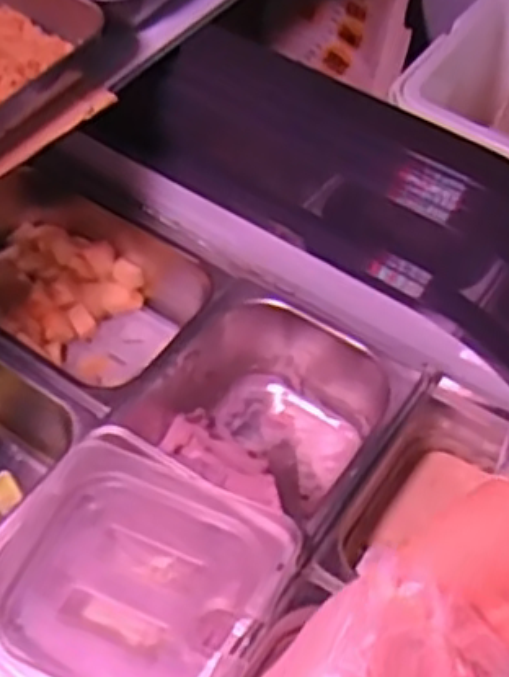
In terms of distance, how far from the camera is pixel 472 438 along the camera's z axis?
0.707 m

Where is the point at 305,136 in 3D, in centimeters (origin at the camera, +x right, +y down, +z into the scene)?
(3.7, -14.5, 66.0)

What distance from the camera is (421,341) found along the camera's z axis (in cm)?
71.1

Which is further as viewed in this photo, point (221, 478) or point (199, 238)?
point (199, 238)

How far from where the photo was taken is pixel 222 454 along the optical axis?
0.725 m

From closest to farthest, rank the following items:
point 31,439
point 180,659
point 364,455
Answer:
point 180,659 → point 364,455 → point 31,439

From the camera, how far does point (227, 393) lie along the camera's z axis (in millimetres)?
806

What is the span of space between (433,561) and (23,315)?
20.96 inches

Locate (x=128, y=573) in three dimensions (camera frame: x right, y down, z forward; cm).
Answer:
(-8.1, 15.0, 62.2)

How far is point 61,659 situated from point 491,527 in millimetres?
354

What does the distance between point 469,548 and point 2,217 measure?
2.094 ft

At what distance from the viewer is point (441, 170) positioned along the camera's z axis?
618mm

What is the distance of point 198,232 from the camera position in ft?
2.597

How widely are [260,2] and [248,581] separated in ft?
1.632

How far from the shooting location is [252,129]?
68.1cm

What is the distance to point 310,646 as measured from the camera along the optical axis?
314 millimetres

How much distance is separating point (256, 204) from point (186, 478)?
0.215m

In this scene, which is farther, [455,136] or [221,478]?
[221,478]

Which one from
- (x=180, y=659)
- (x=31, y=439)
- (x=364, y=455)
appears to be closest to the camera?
(x=180, y=659)

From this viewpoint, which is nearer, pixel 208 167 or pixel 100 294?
pixel 208 167

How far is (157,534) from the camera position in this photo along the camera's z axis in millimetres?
633

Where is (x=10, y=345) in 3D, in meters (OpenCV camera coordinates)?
(-0.184, 0.004, 0.720)

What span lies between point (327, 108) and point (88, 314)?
11.69 inches
